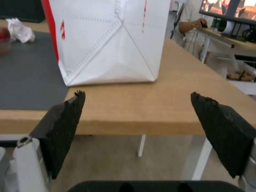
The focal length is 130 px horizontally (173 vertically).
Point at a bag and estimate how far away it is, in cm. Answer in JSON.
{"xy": [106, 40], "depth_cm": 23.9}
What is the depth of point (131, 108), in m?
0.228
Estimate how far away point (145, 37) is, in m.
0.257
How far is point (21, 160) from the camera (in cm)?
6.2
